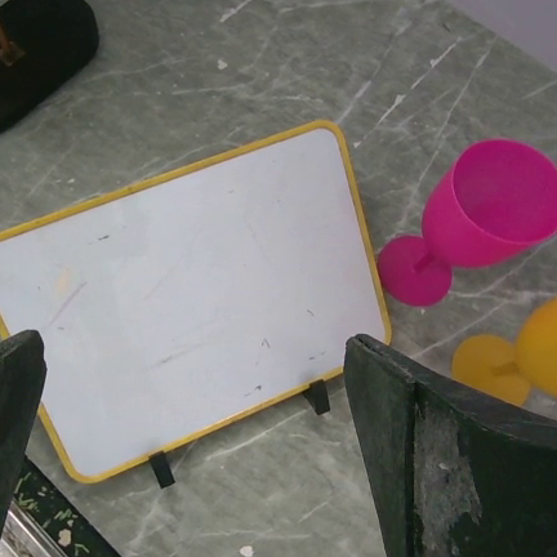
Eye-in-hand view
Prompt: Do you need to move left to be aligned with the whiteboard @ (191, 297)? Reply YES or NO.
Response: YES

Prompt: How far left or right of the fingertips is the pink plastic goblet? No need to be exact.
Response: right 9 inches

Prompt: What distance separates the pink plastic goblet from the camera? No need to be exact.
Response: ~16 inches

